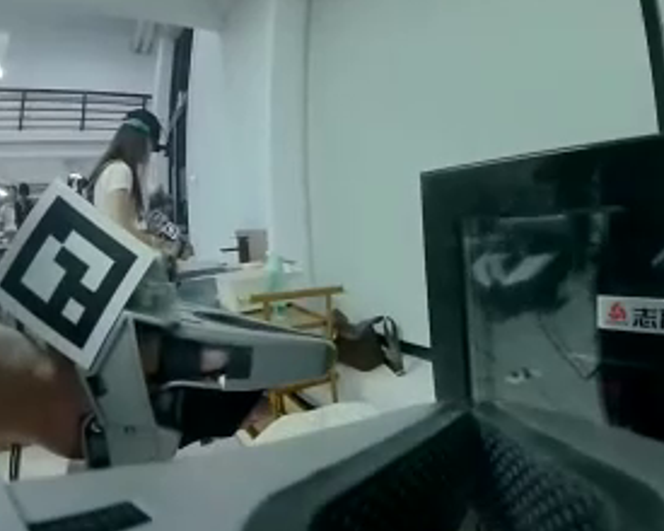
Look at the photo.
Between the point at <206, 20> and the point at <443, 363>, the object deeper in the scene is the point at <206, 20>.
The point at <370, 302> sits 1.65 meters from the camera.
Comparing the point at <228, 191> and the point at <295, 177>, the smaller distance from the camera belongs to the point at <295, 177>.
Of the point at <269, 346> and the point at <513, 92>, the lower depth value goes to the point at <269, 346>.
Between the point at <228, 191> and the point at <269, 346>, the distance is 2.51 meters.
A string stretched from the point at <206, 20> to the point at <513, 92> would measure 2.63 meters.
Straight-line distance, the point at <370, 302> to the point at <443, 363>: 1.36 meters.
